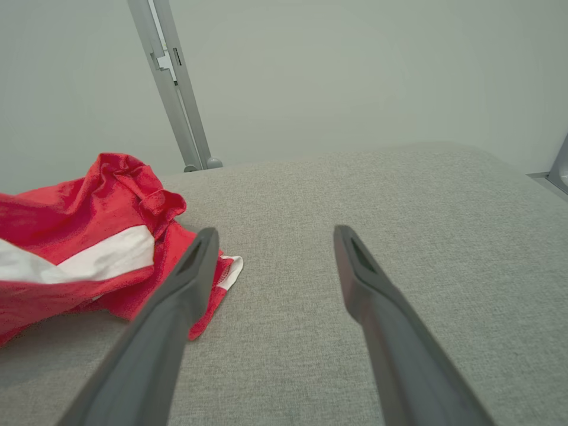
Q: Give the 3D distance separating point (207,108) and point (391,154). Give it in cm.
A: ~45.0 centimeters
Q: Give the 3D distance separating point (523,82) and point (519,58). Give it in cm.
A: ~5.8 centimeters
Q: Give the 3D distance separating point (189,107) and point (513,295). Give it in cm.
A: ~67.4 centimeters
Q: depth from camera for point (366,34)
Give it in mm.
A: ~606 millimeters
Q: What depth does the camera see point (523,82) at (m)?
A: ~0.676 meters
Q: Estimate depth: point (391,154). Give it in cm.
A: ~42.3 centimeters
